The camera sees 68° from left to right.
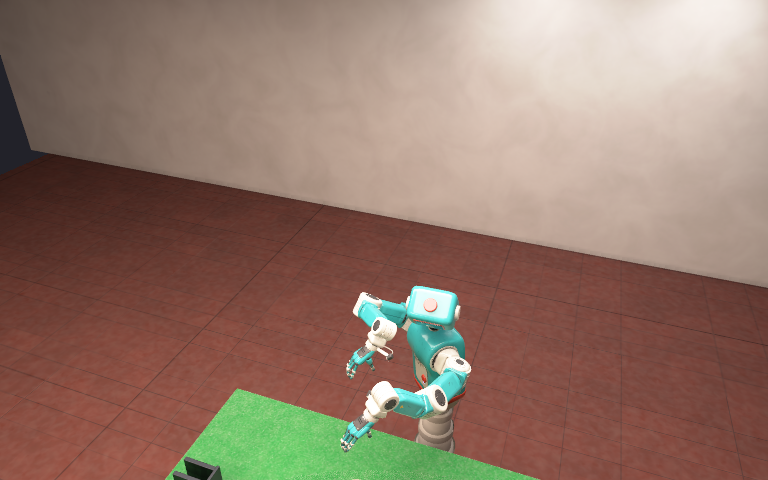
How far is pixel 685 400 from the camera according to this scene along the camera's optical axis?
3.172 m

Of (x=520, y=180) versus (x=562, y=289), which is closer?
(x=562, y=289)

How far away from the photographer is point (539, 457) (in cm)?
283.2

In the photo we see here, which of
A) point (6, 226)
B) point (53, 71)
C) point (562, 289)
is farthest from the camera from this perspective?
point (53, 71)

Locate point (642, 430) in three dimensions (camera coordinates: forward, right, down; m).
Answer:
(2.987, 1.358, 1.001)

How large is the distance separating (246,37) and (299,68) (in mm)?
501

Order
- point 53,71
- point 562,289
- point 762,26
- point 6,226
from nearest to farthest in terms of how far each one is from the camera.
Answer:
point 762,26 → point 562,289 → point 6,226 → point 53,71

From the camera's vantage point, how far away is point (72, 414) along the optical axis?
9.897 ft

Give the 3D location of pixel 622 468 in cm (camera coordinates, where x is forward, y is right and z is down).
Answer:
(278.5, 116.8, 111.9)

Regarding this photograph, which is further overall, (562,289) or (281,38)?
(281,38)

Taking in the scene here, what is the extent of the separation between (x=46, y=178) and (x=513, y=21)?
4.531 meters

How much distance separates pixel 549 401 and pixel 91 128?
4.965 metres

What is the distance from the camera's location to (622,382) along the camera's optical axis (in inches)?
129.23

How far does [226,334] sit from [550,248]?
2.561 m

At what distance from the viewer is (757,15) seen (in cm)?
335.8

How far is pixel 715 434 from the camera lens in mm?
2972

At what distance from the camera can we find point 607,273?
424.0cm

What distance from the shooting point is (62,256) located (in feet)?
14.166

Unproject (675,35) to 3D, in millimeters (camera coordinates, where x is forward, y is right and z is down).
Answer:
(3549, 1819, -1276)

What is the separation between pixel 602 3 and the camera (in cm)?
360.0

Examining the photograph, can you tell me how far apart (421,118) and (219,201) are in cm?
201.1

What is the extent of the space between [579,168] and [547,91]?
0.618 meters
